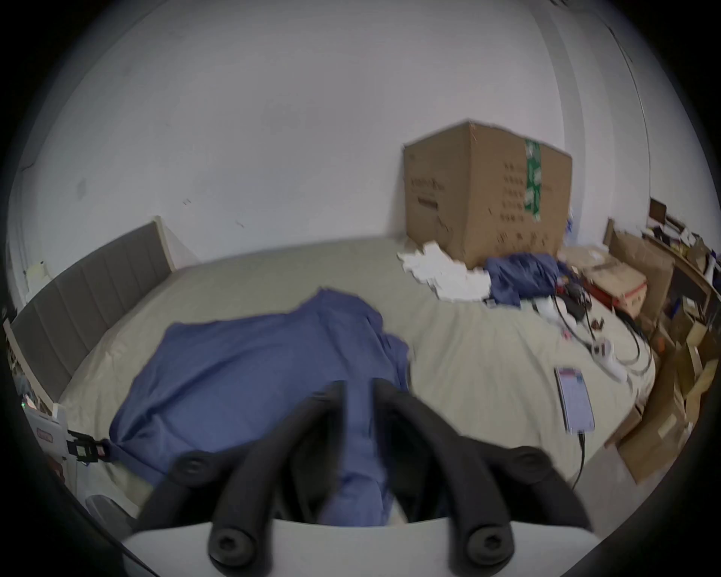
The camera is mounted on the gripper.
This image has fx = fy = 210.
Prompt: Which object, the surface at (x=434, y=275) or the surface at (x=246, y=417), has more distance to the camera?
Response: The surface at (x=434, y=275).

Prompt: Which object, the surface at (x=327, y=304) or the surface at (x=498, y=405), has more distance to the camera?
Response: The surface at (x=327, y=304).

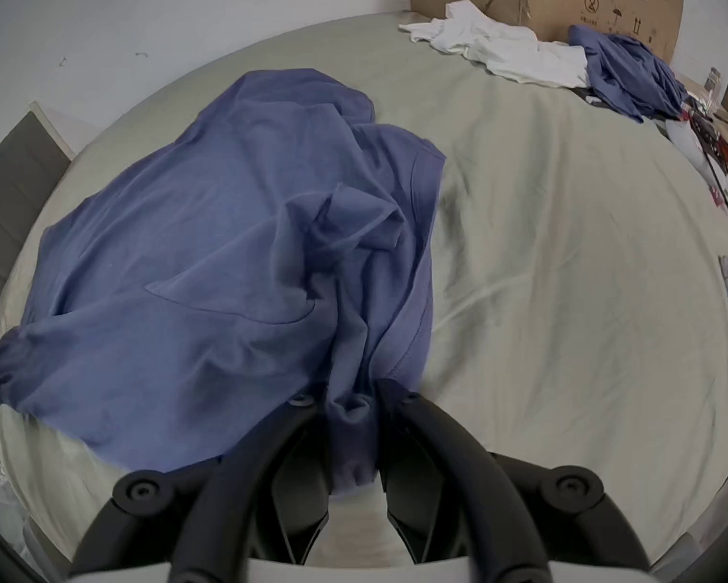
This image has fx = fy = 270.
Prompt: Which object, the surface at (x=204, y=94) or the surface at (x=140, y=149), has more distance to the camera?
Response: The surface at (x=204, y=94).

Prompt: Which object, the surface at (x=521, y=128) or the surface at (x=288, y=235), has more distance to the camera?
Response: The surface at (x=521, y=128).

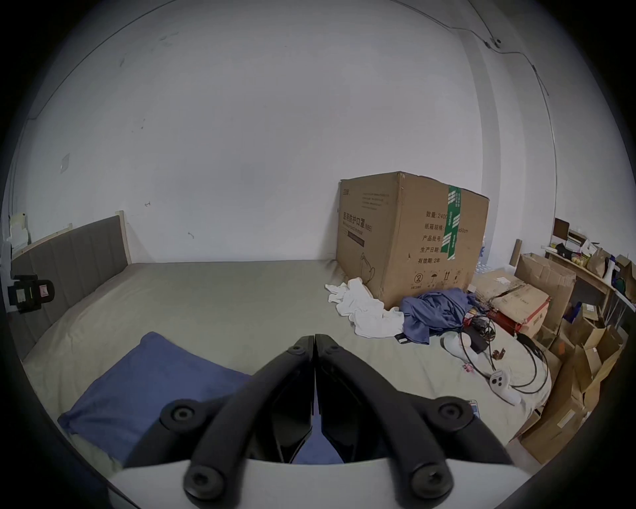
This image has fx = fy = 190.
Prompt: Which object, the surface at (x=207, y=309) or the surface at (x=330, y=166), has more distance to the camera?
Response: The surface at (x=330, y=166).

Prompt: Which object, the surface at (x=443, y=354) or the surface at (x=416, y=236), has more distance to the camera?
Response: The surface at (x=416, y=236).

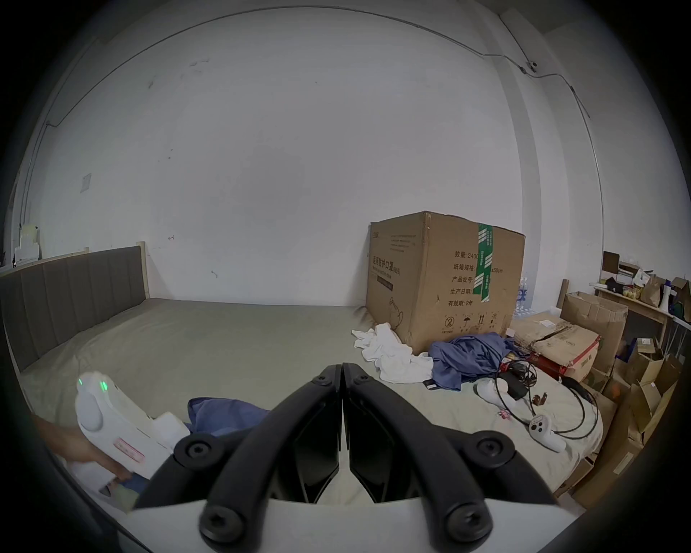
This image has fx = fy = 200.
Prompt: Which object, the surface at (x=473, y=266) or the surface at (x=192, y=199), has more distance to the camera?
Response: The surface at (x=192, y=199).

